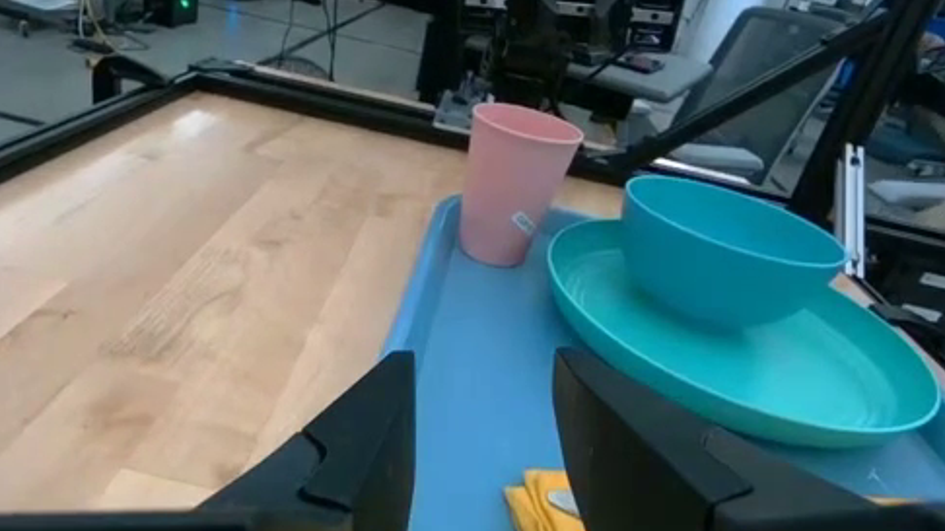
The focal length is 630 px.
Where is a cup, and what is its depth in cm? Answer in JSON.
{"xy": [522, 144], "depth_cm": 42.8}
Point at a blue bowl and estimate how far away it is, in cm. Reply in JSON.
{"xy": [734, 261], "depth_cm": 38.0}
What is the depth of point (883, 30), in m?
0.61
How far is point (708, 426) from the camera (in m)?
0.07
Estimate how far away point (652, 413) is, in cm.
7.8
